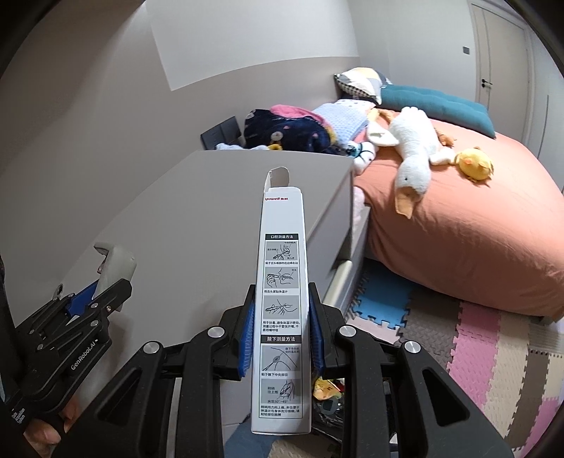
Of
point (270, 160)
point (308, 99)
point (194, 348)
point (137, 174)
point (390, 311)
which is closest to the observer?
point (194, 348)

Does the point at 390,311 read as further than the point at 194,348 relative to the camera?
Yes

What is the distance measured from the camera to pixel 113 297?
0.13 meters

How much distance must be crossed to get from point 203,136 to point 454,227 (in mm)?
928

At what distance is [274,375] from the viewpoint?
0.08 m

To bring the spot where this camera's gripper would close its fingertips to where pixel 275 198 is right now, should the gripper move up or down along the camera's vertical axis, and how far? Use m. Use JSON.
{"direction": "up", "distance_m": 0.062}

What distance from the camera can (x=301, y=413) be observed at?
0.07m

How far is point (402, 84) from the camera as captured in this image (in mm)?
1824

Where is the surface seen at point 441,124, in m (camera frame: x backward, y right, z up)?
(-1.115, 1.184, 0.837)

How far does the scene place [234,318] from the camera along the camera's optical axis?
3.49 inches

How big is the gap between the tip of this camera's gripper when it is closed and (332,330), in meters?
0.05

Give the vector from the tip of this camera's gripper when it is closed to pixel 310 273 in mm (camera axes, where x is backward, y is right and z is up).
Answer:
(-184, 40, -16)

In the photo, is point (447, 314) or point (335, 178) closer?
point (335, 178)

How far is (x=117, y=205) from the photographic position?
44.5 centimetres

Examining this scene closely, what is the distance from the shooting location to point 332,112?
36.25 inches

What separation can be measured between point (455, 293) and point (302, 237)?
1039 millimetres

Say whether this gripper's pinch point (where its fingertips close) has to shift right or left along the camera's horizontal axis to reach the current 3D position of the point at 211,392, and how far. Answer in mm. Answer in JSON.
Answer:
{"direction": "left", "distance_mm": 21}

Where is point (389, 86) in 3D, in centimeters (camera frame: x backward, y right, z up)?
(-138.5, 94.5, 132.9)

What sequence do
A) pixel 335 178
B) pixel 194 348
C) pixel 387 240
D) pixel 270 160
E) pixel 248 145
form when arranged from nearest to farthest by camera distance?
1. pixel 194 348
2. pixel 335 178
3. pixel 270 160
4. pixel 248 145
5. pixel 387 240

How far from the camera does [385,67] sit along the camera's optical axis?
1.78 metres

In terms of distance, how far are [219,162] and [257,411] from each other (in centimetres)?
51.4

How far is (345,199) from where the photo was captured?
1.303ft

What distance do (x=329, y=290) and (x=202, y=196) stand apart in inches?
15.25

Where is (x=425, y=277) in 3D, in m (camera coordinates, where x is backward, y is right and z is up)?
(-0.794, 0.633, -0.177)

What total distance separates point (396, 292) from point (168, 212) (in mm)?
991

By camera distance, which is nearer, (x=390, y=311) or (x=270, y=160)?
(x=270, y=160)

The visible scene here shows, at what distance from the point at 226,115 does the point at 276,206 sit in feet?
2.32
